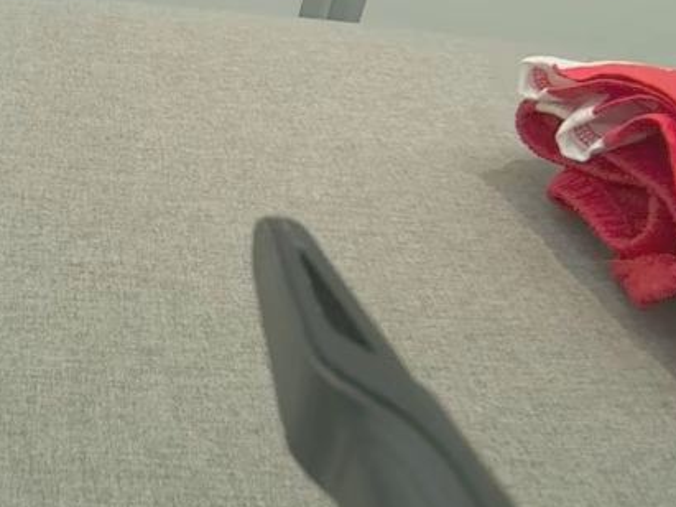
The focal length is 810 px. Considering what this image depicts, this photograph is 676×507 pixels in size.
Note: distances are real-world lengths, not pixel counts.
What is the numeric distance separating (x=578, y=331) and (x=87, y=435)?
0.181 meters

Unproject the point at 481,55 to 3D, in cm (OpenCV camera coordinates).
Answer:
(8.1, -11.6, 51.1)

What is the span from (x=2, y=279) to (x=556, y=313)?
0.196m

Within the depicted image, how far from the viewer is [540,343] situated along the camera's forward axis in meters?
0.309

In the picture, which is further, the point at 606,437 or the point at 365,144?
the point at 365,144

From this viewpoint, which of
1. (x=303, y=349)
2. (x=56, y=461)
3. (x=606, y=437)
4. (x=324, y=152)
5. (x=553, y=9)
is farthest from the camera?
(x=553, y=9)

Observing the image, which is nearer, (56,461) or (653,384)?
(56,461)

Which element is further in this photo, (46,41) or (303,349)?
(46,41)

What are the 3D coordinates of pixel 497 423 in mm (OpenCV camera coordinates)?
(46, 51, 275)

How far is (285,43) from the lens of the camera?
46.5 centimetres

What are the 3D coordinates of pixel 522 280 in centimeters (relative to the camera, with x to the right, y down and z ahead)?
(6.5, 0.9, 33.5)

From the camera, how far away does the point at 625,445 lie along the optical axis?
0.286m

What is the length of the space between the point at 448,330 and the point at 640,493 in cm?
7.0

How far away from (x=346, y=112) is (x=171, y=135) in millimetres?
96

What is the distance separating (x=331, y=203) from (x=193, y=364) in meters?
0.112

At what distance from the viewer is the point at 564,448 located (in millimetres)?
276

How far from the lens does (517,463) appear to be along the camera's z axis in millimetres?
266

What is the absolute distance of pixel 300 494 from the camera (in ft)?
0.756

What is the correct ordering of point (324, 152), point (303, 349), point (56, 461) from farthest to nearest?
point (324, 152)
point (56, 461)
point (303, 349)

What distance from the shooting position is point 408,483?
0.082 m

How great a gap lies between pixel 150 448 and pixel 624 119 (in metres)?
0.212

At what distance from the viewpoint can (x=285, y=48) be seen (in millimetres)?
456

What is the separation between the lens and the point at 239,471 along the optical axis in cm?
22.8
